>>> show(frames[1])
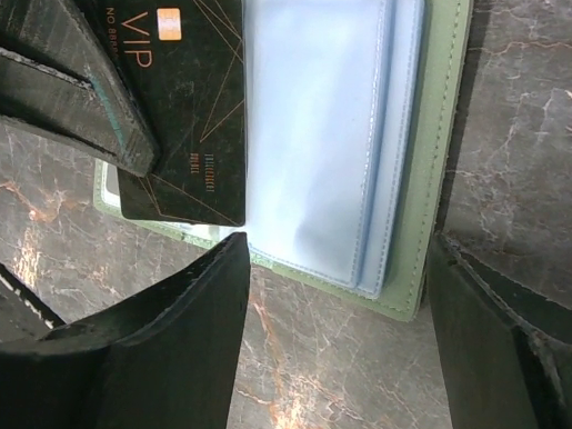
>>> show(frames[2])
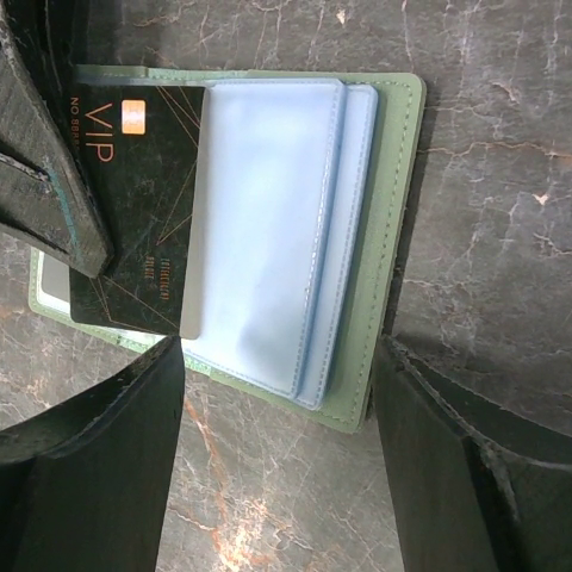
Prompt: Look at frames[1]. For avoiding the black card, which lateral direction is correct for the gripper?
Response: right

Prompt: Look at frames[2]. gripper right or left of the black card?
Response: right

